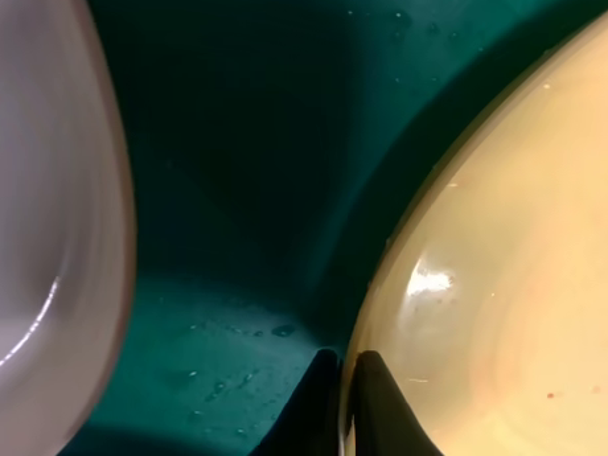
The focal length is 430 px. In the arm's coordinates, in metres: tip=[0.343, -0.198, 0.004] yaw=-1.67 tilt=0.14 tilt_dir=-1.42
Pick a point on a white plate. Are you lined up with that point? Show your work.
White plate: at (29, 265)
Spot straight below the gripper: (338, 345)
Gap right in the image ~ -0.058 m
Gap up in the image ~ 0.030 m
Image right, in the arm's axes = (cos(yaw), sin(yaw)) = (cos(-1.67), sin(-1.67)) = (-0.099, -0.995)
Image up, in the arm's axes = (-sin(yaw), cos(yaw)) = (0.995, -0.099)
Move = gap right * image right + gap up * image up = -0.058 * (-0.099, -0.995) + 0.030 * (0.995, -0.099) = (0.036, 0.055) m
Goal = tip + move = (0.343, -0.198) + (0.036, 0.055) = (0.379, -0.143) m
Length of the move = sqrt(0.036**2 + 0.055**2) = 0.066 m
Lined up (within 0.02 m)? 0.066 >= 0.02, so no
